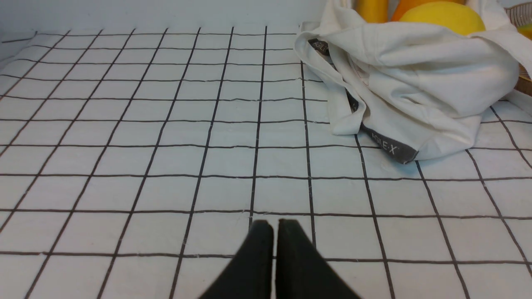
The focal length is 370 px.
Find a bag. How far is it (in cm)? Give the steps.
Location: (416, 78)
Opposite edges: (413, 23), (413, 160)
Apparent size = 160 - 23 = 137 px
Physical size ~ 11.7 cm
Distance = focal length * physical size / apparent size = 370 * 11.7 / 137 = 31.6 cm
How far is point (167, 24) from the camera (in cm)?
53.3
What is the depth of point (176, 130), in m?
0.364
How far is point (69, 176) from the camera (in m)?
0.317
